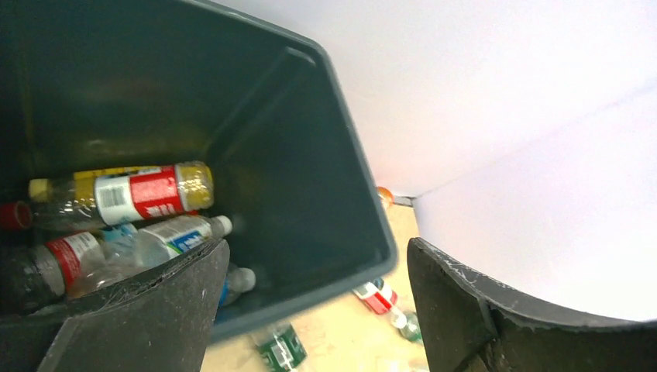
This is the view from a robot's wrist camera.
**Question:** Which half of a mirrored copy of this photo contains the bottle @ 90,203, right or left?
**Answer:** right

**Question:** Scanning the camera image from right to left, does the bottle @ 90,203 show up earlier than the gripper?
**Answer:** no

